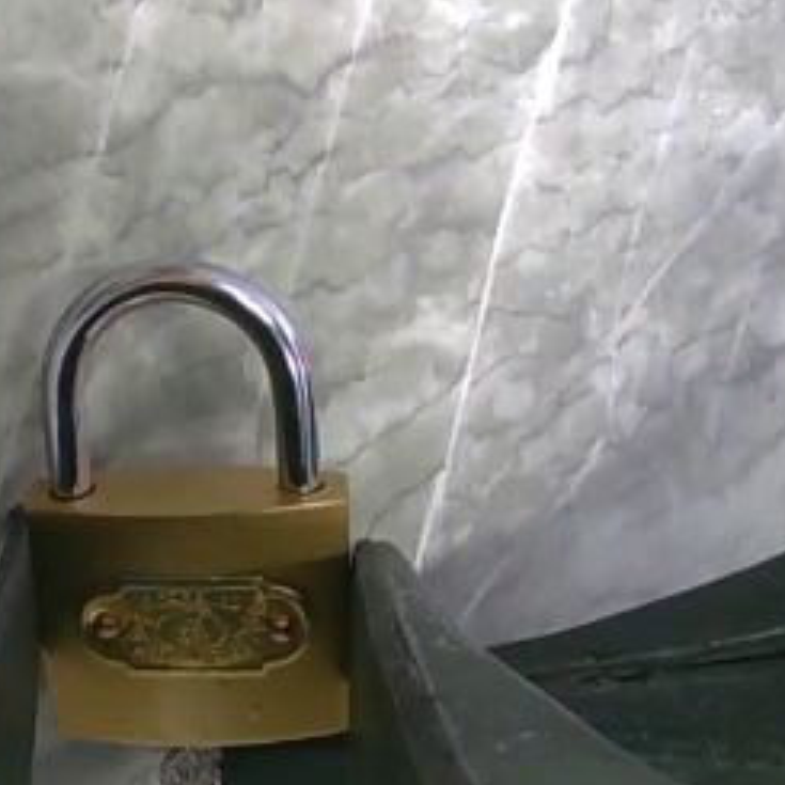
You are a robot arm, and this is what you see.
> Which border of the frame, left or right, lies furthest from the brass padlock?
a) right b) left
a) right
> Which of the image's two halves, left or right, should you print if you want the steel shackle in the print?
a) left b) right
a) left
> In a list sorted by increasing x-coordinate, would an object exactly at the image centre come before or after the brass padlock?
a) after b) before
a) after
